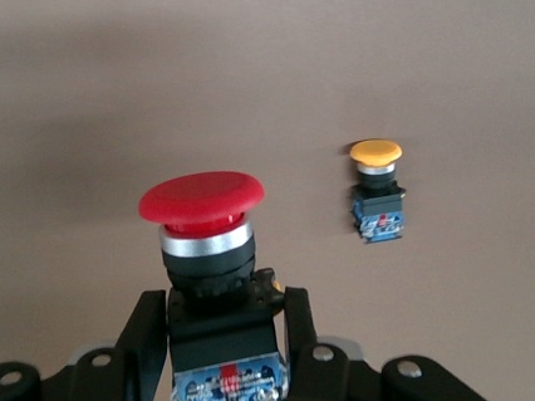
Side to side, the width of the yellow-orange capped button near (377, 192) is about 4.0 centimetres.
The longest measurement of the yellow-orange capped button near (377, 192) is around 8.1 centimetres.
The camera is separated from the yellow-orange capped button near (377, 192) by 38.1 centimetres.
